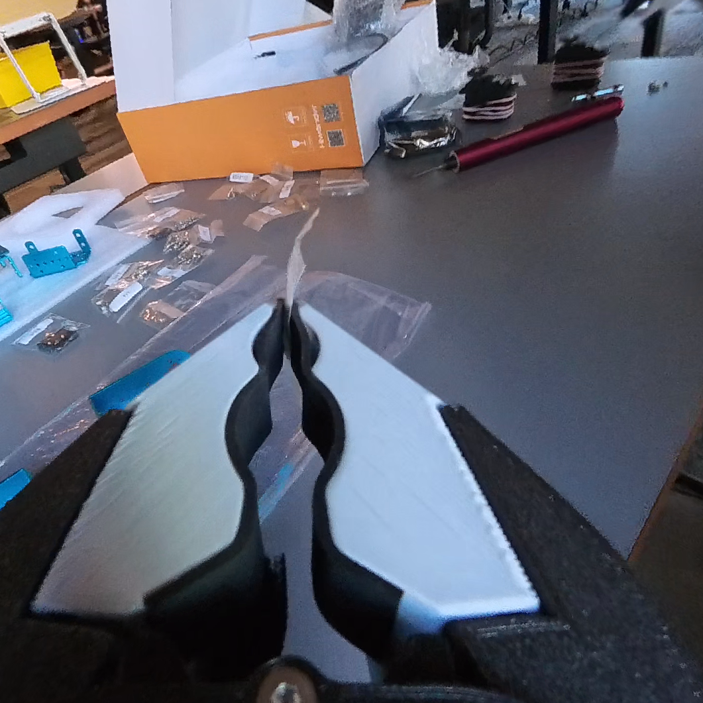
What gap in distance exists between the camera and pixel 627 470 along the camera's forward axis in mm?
236

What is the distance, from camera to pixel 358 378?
0.338ft

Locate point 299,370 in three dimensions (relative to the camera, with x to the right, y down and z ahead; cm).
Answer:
(-1.3, 0.5, 12.1)

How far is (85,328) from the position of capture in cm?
39.6

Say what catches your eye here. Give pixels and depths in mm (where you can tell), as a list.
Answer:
- grey desk (553, 270): 352 mm
- thin clear plastic strip (298, 263)

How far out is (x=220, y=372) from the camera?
101mm

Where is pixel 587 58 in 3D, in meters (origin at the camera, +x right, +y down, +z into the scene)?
(0.229, -0.294, 0.573)

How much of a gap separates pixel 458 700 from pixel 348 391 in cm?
5.5

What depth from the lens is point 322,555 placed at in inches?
2.87

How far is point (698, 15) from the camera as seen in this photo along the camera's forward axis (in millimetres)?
3334

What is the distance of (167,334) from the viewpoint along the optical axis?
0.370 metres

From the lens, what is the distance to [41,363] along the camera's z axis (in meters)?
0.370
